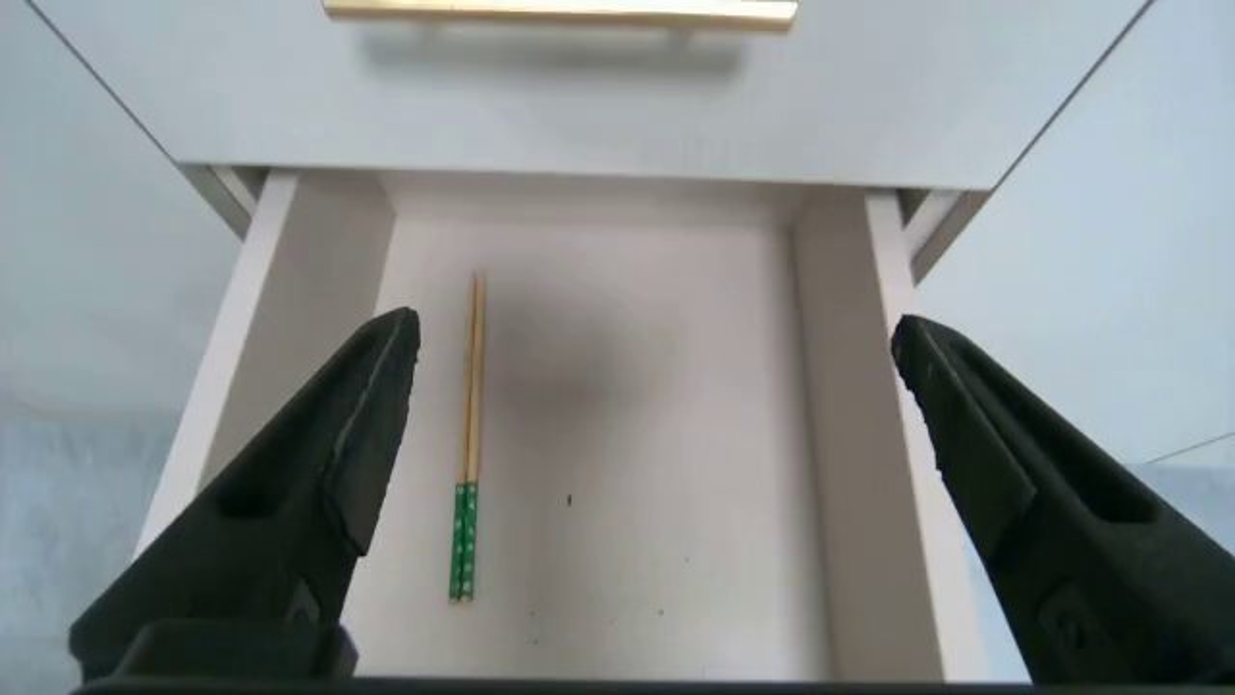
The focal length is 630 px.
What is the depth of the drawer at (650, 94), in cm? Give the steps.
Physical span ≈ 43.6 cm
Opposite edges: (116, 94), (1068, 94)
Apparent span = 1068 - 116 = 952 px
Depth = focal length * physical span / apparent span = 630 * 43.6 / 952 = 28.9 cm
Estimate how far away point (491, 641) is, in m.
0.382
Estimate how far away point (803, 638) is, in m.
0.387
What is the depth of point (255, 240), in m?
0.340
